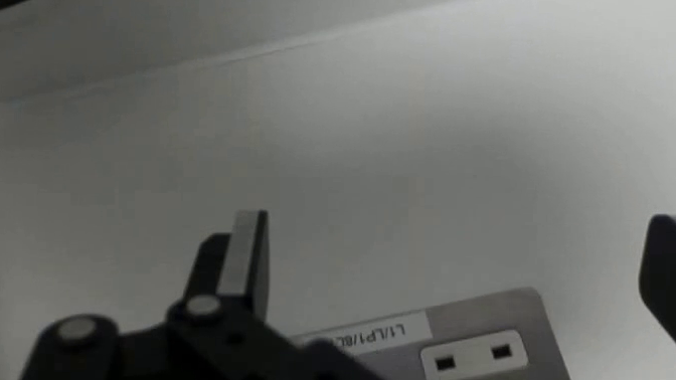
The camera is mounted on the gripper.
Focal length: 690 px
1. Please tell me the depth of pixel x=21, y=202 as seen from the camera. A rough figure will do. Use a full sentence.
Pixel x=21, y=202 sits 34 cm from the camera.
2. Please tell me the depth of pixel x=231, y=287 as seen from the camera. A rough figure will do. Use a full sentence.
Pixel x=231, y=287 sits 12 cm from the camera.
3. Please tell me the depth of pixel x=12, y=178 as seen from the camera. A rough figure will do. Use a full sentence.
Pixel x=12, y=178 sits 35 cm from the camera.
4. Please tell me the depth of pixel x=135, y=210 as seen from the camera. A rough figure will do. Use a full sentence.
Pixel x=135, y=210 sits 33 cm from the camera.
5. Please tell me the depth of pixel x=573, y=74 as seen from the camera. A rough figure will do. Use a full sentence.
Pixel x=573, y=74 sits 34 cm from the camera.
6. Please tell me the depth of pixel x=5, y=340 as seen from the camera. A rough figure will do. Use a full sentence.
Pixel x=5, y=340 sits 30 cm from the camera.
